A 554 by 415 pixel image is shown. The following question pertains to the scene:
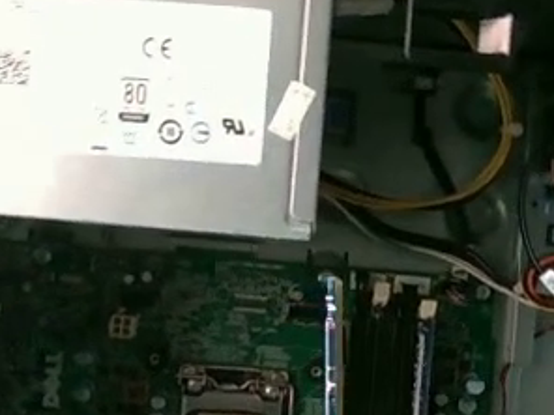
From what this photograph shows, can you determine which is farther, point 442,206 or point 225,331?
point 225,331

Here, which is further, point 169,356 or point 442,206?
point 169,356

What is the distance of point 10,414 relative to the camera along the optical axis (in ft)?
1.11

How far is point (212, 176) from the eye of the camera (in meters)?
0.20

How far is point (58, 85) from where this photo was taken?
0.20 metres

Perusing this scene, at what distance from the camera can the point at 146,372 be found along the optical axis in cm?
33.8

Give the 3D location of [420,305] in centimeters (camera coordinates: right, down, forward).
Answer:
(6.3, 4.4, 32.6)

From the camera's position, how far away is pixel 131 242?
0.35 meters

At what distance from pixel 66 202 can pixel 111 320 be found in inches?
5.47

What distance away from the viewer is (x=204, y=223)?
20.2 cm

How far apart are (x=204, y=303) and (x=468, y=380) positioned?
0.12 m

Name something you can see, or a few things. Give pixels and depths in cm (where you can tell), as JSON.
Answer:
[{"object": "grey power supply", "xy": [68, 79], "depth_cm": 20.4}, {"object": "ram", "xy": [335, 395]}]

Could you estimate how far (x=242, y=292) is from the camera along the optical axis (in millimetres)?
342

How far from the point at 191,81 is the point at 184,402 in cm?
17.9

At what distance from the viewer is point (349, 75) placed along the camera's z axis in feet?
1.17

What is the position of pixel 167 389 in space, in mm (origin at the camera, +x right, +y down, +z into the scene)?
(-50, 84, 337)

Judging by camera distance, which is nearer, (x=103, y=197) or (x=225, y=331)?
(x=103, y=197)

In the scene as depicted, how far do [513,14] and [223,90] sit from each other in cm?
8.3
